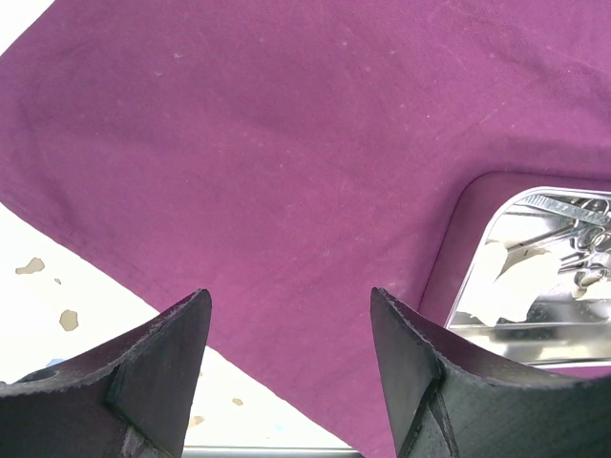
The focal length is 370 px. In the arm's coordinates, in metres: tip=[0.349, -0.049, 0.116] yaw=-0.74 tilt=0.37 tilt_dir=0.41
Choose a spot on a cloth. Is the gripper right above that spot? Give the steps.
Cloth: at (272, 155)
Where the gripper would land: (271, 194)
Error right in the image ~ 0.001 m
Error up in the image ~ 0.025 m
Image right, in the arm's axes = (cos(yaw), sin(yaw)) = (cos(-0.74), sin(-0.74)) = (0.738, -0.674)
Image up, in the arm's axes = (-sin(yaw), cos(yaw)) = (0.674, 0.738)
Move = error right * image right + error up * image up = 0.001 * (0.738, -0.674) + 0.025 * (0.674, 0.738) = (0.018, 0.018) m
New position = tip + move = (0.349, -0.049) + (0.018, 0.018) = (0.367, -0.031) m
Distance to move = sqrt(0.018**2 + 0.018**2) = 0.025 m
Lined up (within 0.02 m)? 0.025 >= 0.02, so no
